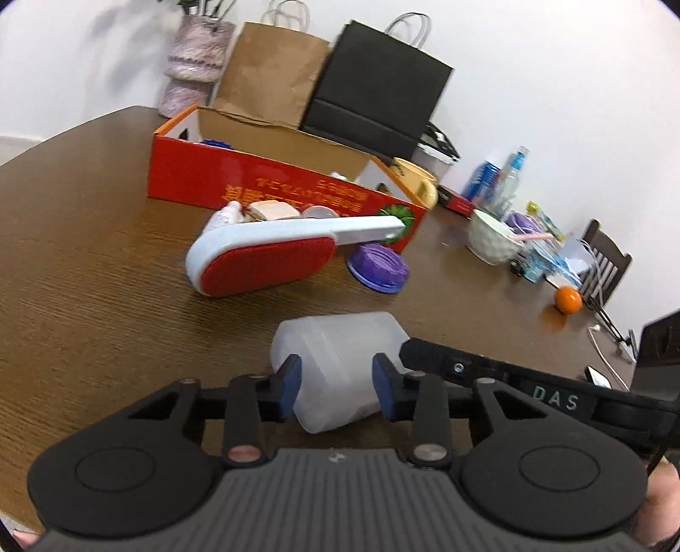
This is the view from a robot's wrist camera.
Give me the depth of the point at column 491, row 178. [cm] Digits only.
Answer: 78.0
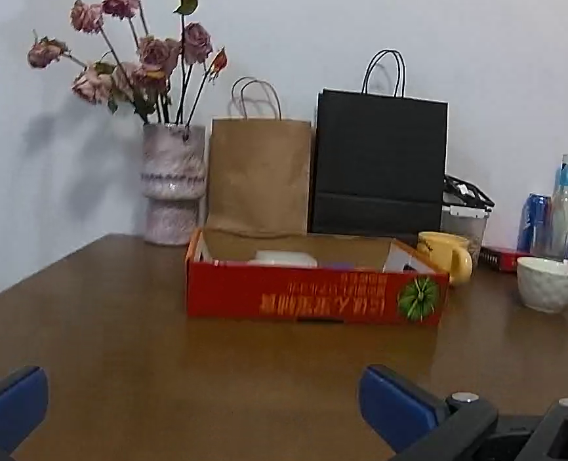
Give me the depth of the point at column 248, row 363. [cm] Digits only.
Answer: 46.4
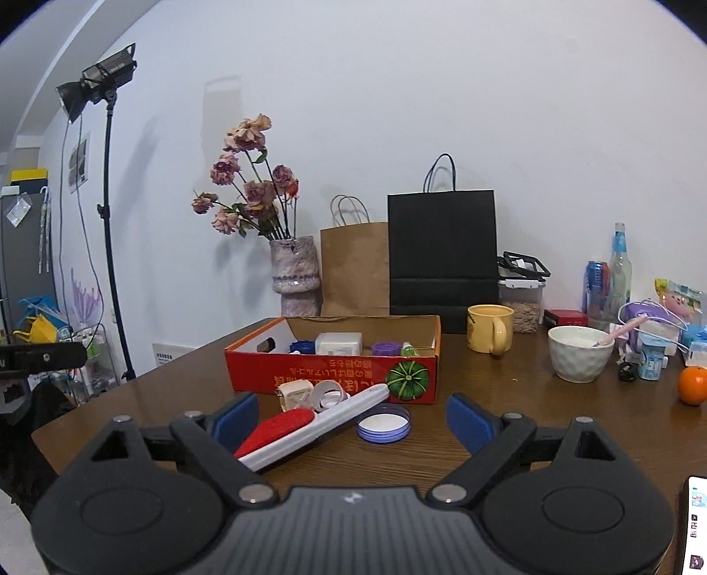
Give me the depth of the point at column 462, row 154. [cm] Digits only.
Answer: 73.3
